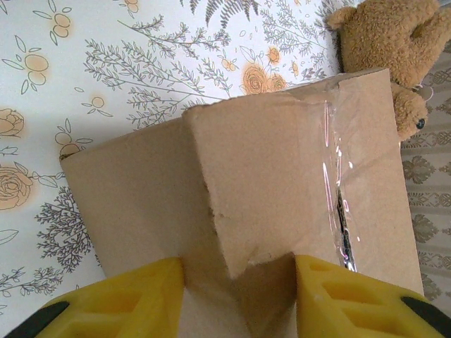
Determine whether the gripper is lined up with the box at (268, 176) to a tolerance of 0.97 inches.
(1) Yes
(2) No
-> 2
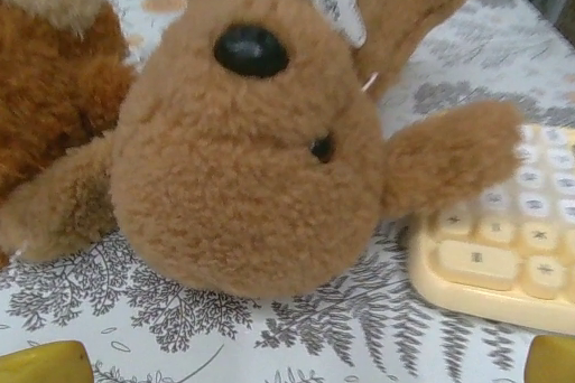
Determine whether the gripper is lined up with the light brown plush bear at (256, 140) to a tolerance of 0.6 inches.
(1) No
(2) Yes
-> 1
